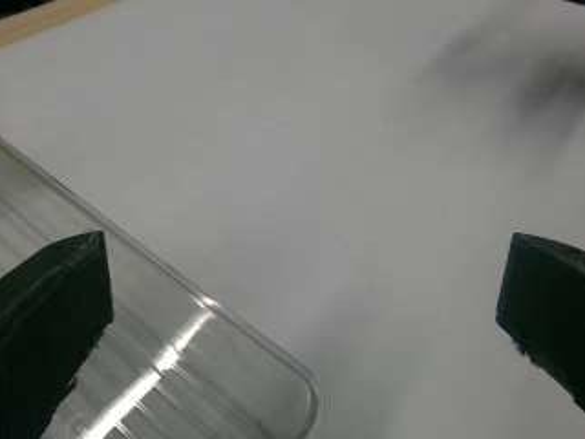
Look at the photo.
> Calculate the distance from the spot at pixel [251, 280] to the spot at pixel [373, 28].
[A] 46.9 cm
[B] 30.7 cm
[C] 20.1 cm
B
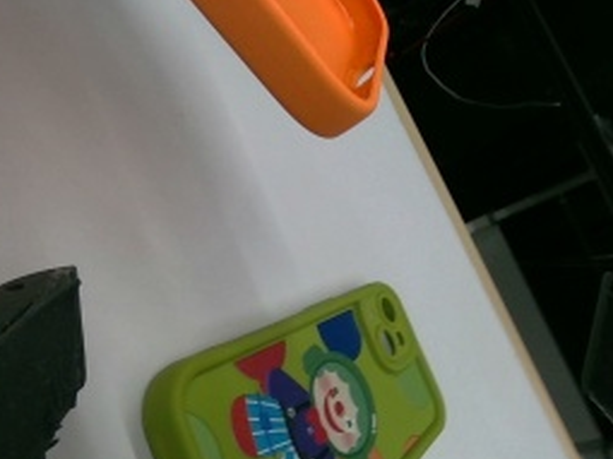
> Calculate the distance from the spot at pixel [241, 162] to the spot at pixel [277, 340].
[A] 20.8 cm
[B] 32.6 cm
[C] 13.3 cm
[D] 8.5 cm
D
